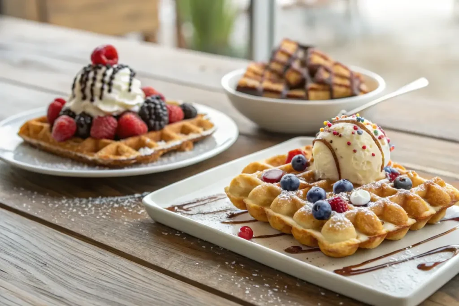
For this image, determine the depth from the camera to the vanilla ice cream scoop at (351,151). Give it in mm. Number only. 746
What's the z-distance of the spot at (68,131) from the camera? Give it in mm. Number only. 853
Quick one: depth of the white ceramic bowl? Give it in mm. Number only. 913
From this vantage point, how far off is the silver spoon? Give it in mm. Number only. 840
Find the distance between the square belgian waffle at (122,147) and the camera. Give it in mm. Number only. 838
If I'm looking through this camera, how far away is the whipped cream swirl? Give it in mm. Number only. 869
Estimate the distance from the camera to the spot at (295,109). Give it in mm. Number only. 913
